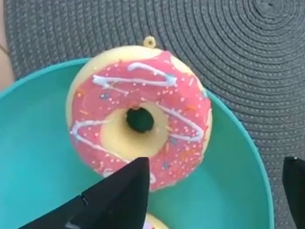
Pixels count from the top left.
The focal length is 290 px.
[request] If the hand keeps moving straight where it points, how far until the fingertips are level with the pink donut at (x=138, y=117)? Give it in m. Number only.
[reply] 0.06
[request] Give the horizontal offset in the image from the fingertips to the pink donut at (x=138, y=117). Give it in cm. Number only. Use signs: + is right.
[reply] -4
